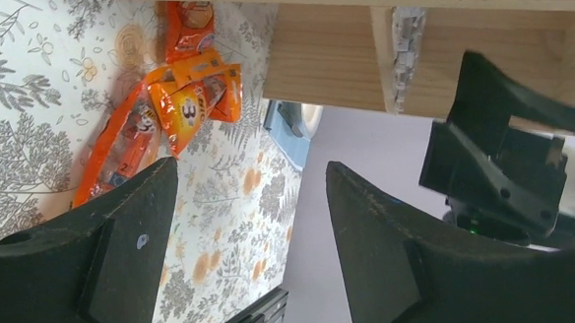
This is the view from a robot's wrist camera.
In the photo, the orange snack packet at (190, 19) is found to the left of the gripper.
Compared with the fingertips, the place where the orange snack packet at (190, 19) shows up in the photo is higher.
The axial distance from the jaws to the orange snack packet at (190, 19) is 23.3 centimeters.
